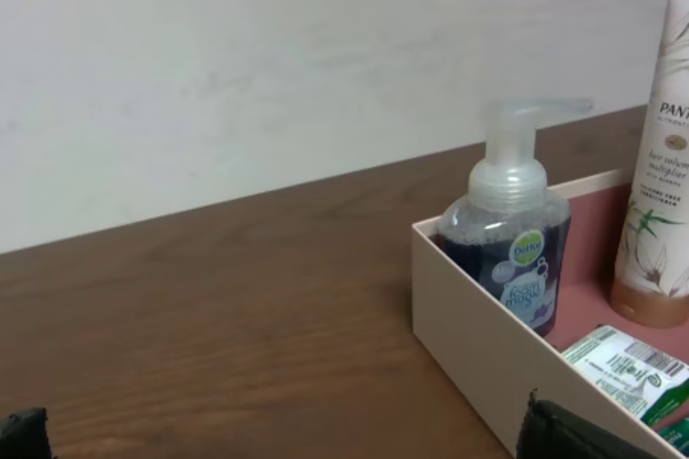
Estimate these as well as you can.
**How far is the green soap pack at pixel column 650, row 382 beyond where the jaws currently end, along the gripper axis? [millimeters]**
134 millimeters.

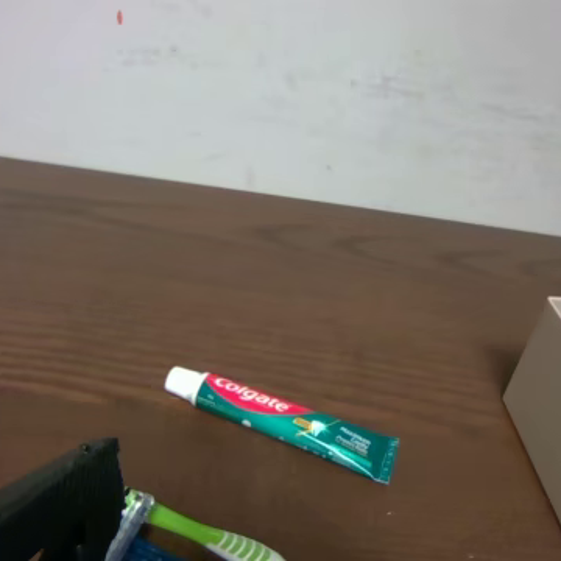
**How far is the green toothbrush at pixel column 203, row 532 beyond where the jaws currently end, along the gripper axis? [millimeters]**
92 millimeters.

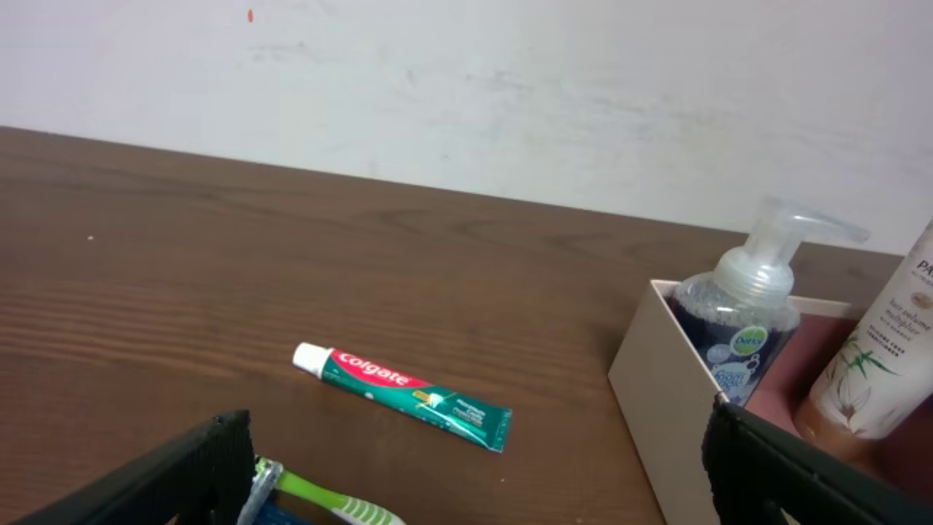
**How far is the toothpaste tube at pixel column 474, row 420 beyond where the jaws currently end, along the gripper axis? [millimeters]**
150 millimeters.

